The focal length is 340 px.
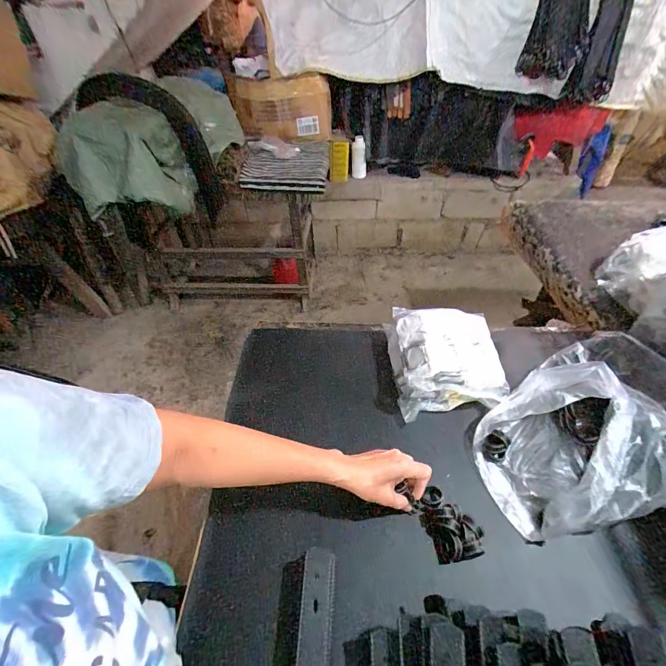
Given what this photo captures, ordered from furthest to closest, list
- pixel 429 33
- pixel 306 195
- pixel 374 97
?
pixel 374 97, pixel 429 33, pixel 306 195

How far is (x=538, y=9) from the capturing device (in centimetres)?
159.1

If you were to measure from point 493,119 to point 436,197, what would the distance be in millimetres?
451

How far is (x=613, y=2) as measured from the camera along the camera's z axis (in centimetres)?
162.8

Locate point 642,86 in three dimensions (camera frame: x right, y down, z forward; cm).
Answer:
(166.4, -132.6, 180.8)

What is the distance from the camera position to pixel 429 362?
0.560 m

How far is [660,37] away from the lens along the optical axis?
1.651 meters

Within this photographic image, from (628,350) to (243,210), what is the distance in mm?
1570

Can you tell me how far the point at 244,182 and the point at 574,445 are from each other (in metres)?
1.372

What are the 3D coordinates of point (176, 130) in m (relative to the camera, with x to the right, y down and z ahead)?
(-0.550, -0.711, 1.185)

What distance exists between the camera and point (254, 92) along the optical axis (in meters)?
1.544

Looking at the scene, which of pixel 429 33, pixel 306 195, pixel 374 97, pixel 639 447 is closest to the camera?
pixel 639 447

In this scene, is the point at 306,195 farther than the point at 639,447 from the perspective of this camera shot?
Yes

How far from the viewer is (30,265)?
145.5cm

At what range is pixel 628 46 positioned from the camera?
1658 mm

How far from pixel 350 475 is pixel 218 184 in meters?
1.424

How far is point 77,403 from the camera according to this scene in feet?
0.808

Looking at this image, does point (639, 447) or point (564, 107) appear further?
point (564, 107)

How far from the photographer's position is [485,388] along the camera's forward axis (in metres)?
0.572

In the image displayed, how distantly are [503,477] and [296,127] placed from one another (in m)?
1.832

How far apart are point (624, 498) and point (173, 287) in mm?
2074

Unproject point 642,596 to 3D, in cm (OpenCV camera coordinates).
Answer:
(41.4, 35.2, 44.9)

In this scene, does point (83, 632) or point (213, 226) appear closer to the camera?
point (83, 632)
